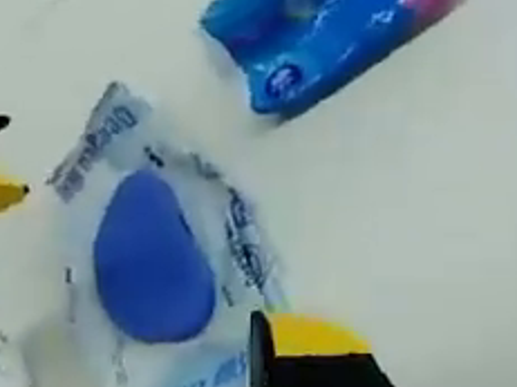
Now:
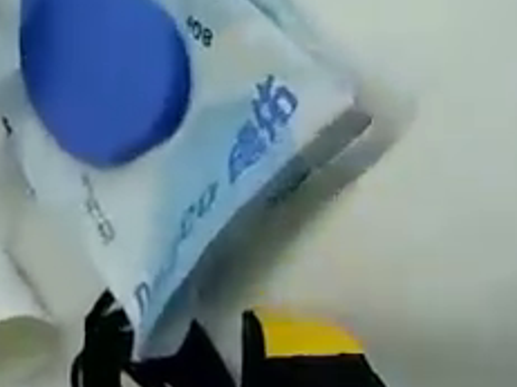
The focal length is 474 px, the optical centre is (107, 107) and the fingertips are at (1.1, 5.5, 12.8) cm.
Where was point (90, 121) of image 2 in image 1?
[132, 304]
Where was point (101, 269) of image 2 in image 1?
out of view
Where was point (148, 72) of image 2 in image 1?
[184, 298]
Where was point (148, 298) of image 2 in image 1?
out of view
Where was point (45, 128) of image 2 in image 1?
[98, 292]
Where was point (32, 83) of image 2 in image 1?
[98, 256]
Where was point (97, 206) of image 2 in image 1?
[120, 360]
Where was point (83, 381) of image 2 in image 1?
out of view
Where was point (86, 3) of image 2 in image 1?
[158, 227]
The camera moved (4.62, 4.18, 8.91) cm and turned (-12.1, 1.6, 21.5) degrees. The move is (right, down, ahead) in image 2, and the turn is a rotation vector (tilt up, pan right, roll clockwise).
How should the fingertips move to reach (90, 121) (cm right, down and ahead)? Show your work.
Match in image 1: (132, 304)
Lens distortion: too large to triangulate
Estimated depth: about 17.7 cm
Right of the camera = (x - centre x) * depth / focal length = (90 - 107) * 17.7 / 474 = -0.6 cm
Down from the camera = (y - centre y) * depth / focal length = (121 - 107) * 17.7 / 474 = 0.5 cm
Offset = (right, down, depth) - fingertips = (-0.6, 0.5, 17.7) - (1.1, 5.5, 12.8) = (-1.7, -5.0, 4.9) cm
Would the fingertips close on that exact spot? no
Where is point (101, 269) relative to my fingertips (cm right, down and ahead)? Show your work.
Match in image 1: out of view, so can't triangulate
Estimated depth: about 16.8 cm
Right of the camera: about -0.2 cm
Down from the camera: about 6.0 cm
Offset = (right, down, depth) - fingertips = (-0.2, 6.0, 16.8) - (1.1, 5.5, 12.8) = (-1.3, 0.5, 4.0) cm
Would the fingertips close on that exact spot? no
